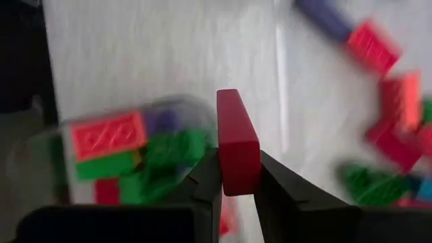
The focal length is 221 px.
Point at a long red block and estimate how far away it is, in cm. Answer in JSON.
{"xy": [237, 141], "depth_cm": 8.1}
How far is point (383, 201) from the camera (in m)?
0.284
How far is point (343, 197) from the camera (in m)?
0.308
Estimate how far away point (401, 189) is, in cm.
28.3
